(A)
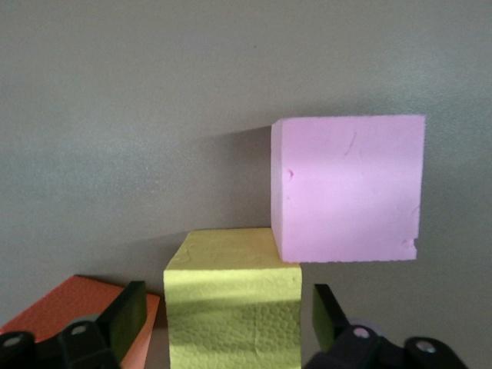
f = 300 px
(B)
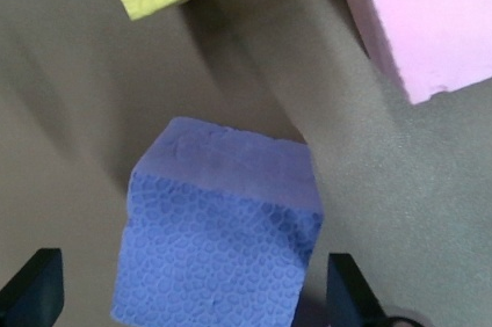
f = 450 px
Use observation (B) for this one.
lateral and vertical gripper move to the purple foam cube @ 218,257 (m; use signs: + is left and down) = [-0.009, -0.017]
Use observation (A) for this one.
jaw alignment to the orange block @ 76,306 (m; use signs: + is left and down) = [+0.085, +0.004]
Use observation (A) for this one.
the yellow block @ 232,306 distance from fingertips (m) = 0.035
